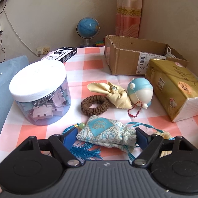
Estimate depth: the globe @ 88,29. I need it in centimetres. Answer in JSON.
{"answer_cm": 84.0}

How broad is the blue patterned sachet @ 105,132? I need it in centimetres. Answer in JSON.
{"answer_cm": 3.6}

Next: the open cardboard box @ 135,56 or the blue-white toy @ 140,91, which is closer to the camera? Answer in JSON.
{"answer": "blue-white toy"}

